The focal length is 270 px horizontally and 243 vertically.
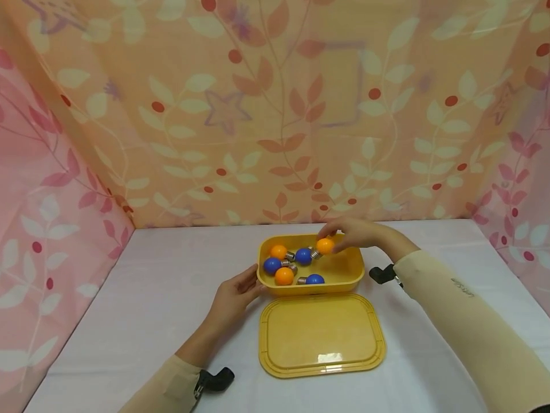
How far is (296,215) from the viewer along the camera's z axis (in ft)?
2.609

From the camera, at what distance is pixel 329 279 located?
649 millimetres

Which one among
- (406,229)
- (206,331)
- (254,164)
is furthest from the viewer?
(406,229)

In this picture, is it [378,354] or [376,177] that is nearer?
[378,354]

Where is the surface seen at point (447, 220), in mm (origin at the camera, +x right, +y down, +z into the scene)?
(518, 48, 760)

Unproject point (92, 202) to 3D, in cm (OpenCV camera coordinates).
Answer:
(-41.8, -1.0, 66.7)

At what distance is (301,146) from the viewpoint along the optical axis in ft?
2.052

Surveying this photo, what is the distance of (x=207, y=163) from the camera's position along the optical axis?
670 millimetres

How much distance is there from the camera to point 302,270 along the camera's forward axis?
66.9 cm

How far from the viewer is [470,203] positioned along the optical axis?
29.76 inches

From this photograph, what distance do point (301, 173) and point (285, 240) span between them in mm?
199

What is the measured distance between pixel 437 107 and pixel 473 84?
73 millimetres

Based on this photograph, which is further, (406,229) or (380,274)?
(406,229)

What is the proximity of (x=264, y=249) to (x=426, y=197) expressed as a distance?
476 mm

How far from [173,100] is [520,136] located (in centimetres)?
77.4

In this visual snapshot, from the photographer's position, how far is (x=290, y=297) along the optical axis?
605 mm

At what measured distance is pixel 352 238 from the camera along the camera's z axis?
534 mm

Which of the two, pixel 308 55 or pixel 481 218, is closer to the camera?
pixel 308 55

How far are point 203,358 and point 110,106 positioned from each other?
1.850 feet

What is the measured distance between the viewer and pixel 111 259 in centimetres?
72.2

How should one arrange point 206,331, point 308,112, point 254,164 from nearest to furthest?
point 206,331 < point 308,112 < point 254,164

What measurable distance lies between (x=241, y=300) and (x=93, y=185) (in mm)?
462

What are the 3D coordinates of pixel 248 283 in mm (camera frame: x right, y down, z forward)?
(-57, 185, 592)
